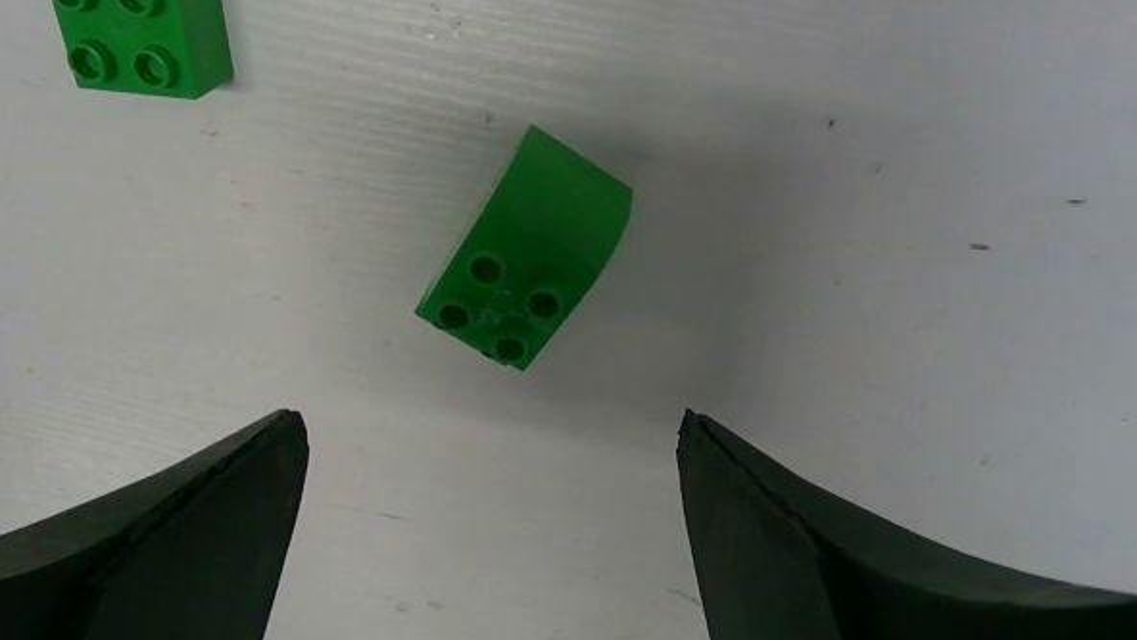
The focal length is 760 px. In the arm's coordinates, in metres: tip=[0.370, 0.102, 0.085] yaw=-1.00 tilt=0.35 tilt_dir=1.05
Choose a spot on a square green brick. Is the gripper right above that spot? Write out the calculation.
Square green brick: at (125, 18)
Spot straight below the gripper: (526, 321)
Gap right in the image: about -0.094 m
Gap up in the image: about 0.065 m
Image right, in the arm's axes = (cos(yaw), sin(yaw)) = (cos(-1.00), sin(-1.00)) = (0.540, -0.841)
Image up, in the arm's axes = (-sin(yaw), cos(yaw)) = (0.841, 0.540)
Move = gap right * image right + gap up * image up = -0.094 * (0.540, -0.841) + 0.065 * (0.841, 0.540) = (0.004, 0.114) m
New position = tip + move = (0.370, 0.102) + (0.004, 0.114) = (0.374, 0.216) m
Distance to move = sqrt(0.004^2 + 0.114^2) = 0.114 m
Lined up (within 0.02 m)? 0.114 >= 0.02, so no
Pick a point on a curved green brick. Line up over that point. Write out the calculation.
Curved green brick: at (527, 248)
Spot straight below the gripper: (526, 321)
Gap right in the image: about 0.000 m
Gap up in the image: about 0.019 m
Image right, in the arm's axes = (cos(yaw), sin(yaw)) = (cos(-1.00), sin(-1.00)) = (0.540, -0.841)
Image up, in the arm's axes = (-sin(yaw), cos(yaw)) = (0.841, 0.540)
Move = gap right * image right + gap up * image up = 0.000 * (0.540, -0.841) + 0.019 * (0.841, 0.540) = (0.016, 0.010) m
New position = tip + move = (0.370, 0.102) + (0.016, 0.010) = (0.386, 0.112) m
Distance to move = sqrt(0.016^2 + 0.010^2) = 0.019 m
Lined up before moving (within 0.02 m)? 0.019 < 0.02, so yes
